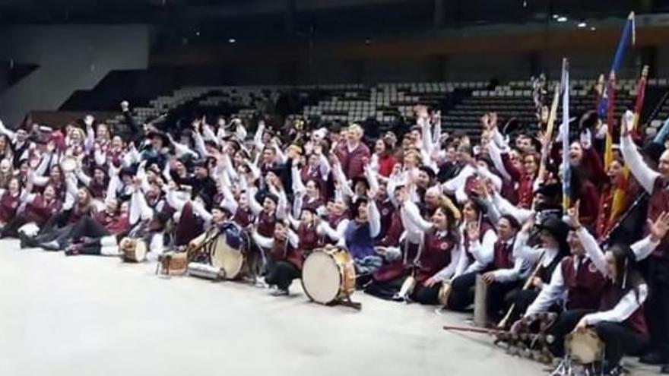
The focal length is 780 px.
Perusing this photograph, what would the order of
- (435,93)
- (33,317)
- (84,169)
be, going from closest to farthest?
(33,317)
(84,169)
(435,93)

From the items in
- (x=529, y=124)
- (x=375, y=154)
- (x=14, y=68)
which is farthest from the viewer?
(x=14, y=68)

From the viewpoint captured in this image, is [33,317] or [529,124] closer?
[33,317]

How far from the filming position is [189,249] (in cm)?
927

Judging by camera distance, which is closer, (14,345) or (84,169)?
(14,345)

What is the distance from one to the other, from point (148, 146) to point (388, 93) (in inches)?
414

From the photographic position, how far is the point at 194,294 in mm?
8102

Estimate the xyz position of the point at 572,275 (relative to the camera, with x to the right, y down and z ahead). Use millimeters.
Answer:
(1808, 663, 5898)

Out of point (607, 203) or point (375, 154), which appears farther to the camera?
point (375, 154)

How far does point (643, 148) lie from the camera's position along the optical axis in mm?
6340

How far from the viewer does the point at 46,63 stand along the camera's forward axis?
93.9ft

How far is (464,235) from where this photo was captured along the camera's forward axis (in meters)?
7.52

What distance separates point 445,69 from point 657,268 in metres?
18.0

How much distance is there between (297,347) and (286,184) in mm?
4987

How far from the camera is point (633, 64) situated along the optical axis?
19.1 meters

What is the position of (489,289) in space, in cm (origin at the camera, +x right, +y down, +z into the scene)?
(137, 90, 685)

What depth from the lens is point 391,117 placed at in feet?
66.8

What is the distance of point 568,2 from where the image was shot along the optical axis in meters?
20.3

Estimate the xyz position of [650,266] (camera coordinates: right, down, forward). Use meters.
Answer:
(2.37, 0.59, 5.82)

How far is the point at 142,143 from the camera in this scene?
13.9 metres

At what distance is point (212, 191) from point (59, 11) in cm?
1894

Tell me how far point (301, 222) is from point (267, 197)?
621 mm

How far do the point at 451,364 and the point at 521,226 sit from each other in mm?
1730
